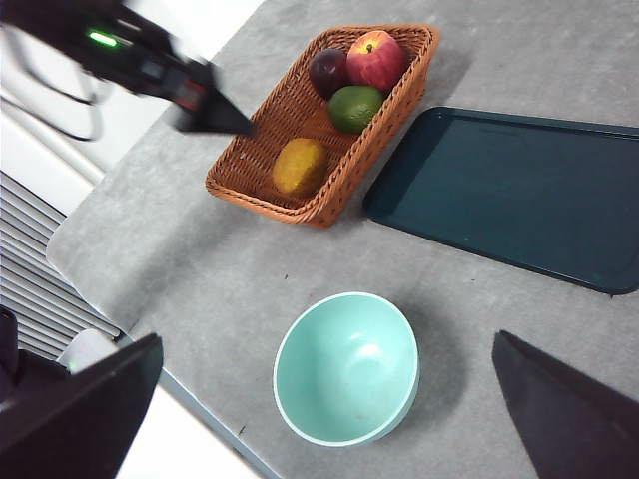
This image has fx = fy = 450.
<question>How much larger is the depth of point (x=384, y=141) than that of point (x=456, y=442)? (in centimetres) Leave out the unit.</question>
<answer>18.9</answer>
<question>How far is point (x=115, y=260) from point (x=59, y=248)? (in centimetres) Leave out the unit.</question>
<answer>15.2</answer>
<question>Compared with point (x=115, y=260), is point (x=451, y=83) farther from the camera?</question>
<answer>No</answer>
